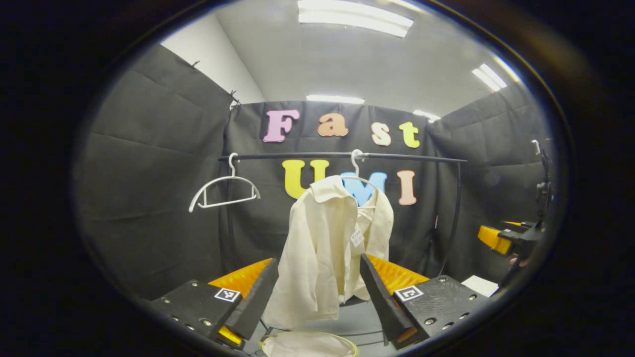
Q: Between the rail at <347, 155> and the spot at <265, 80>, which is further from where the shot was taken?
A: the spot at <265, 80>
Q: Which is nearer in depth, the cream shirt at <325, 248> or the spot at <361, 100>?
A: the cream shirt at <325, 248>
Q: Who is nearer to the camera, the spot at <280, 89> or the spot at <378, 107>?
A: the spot at <378, 107>
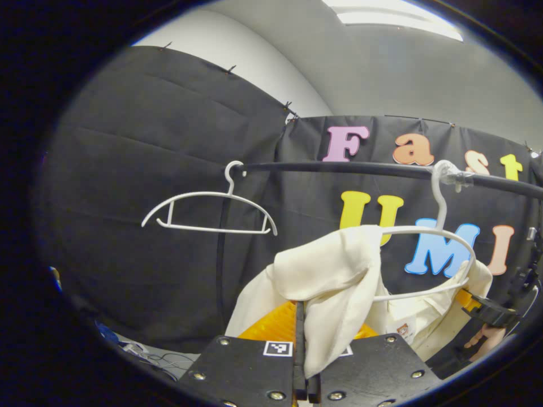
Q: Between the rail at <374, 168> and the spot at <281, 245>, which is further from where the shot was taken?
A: the spot at <281, 245>
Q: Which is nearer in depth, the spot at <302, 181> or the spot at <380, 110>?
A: the spot at <302, 181>
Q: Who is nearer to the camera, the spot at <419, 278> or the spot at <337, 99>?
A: the spot at <419, 278>
